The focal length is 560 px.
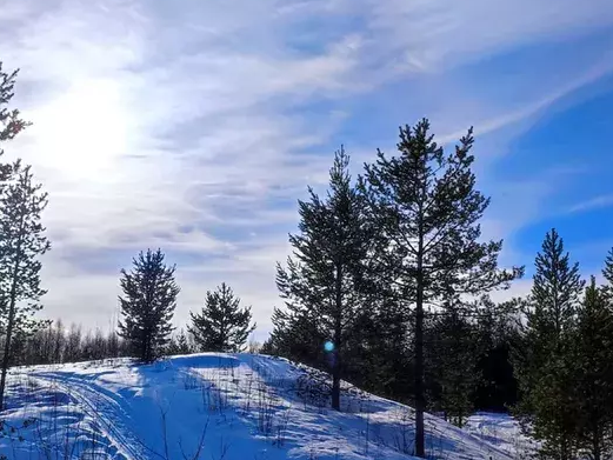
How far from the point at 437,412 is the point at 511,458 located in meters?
24.3

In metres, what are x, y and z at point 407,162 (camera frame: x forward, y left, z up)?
(19.56, -3.23, 2.21)

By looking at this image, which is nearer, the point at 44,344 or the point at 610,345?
the point at 610,345

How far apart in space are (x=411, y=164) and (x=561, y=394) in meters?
8.27

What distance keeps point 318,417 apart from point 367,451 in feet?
12.4

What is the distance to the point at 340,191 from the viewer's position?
24647mm

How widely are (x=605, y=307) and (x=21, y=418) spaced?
60.7 feet

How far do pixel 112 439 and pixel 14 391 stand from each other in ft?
29.3

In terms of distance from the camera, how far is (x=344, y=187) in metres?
24.7

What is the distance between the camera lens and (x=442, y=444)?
21259mm

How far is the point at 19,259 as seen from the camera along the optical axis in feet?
67.7

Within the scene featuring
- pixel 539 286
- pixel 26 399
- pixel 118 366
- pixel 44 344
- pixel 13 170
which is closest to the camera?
pixel 13 170

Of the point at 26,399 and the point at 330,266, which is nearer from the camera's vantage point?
the point at 26,399

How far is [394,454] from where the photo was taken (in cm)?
1735

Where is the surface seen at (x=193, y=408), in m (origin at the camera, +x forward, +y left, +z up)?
(19.06, 3.98, -6.30)

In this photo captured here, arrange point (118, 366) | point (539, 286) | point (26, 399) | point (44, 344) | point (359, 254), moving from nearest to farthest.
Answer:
1. point (26, 399)
2. point (359, 254)
3. point (118, 366)
4. point (539, 286)
5. point (44, 344)

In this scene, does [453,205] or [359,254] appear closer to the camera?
[453,205]

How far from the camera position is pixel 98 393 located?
20.6 metres

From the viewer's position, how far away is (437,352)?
63.8ft

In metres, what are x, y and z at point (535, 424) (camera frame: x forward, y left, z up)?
(19.46, -7.22, -6.30)

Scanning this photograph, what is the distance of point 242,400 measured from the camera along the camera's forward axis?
68.0 ft

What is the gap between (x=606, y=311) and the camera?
1882cm

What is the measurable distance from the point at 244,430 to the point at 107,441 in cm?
449
